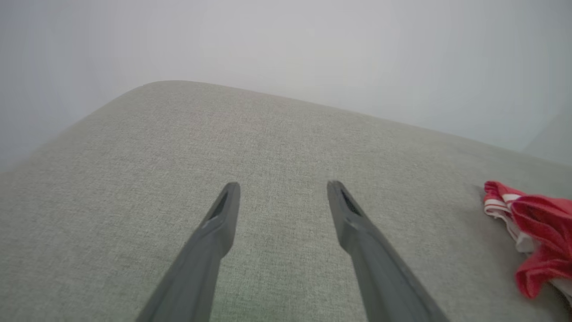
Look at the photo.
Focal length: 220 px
[INFO] point (x=309, y=236) distance to camera: 0.18 m
[INFO] sensor-to-point (x=456, y=82) distance: 0.54 m
[INFO] farther item, point (x=229, y=60) vs point (x=410, y=248): Point (x=229, y=60)
[INFO] point (x=39, y=190) z distance from camera: 0.19 m
[INFO] distance camera to point (x=428, y=217): 0.22 m
[INFO] direct distance point (x=229, y=60)–point (x=428, y=217): 0.52 m
[INFO] point (x=230, y=276) z distance from camera: 0.16 m
